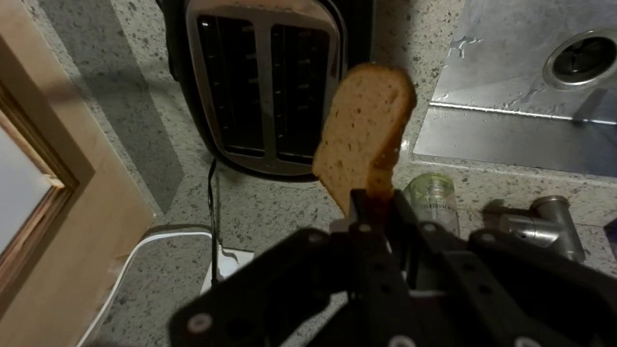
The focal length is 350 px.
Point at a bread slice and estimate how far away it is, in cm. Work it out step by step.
Location: (373, 102)
Edges: (344, 213), (381, 65)
Apparent size = sqrt((381 - 344)**2 + (213 - 65)**2) = 153 px
True size ~ 7.2 cm
Distance = focal length * true size / apparent size = 350 * 7.2 / 153 = 16.5 cm
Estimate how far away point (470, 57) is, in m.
0.604
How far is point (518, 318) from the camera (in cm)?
7.6
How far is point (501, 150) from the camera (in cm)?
64.3
